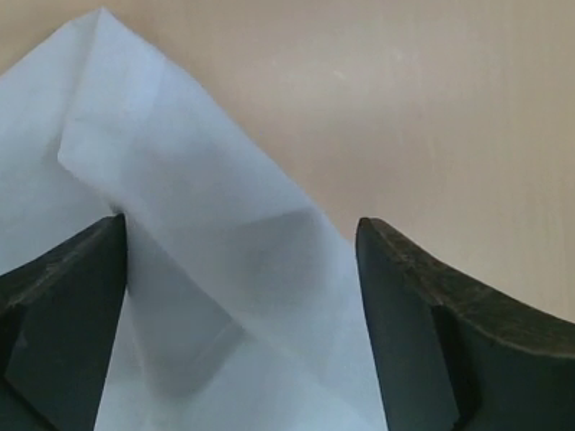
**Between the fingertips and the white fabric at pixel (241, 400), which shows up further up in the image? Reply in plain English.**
The fingertips are further up in the image.

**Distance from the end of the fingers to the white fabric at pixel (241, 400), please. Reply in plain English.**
Distance is 5.2 centimeters.

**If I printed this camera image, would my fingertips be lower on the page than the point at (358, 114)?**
Yes.

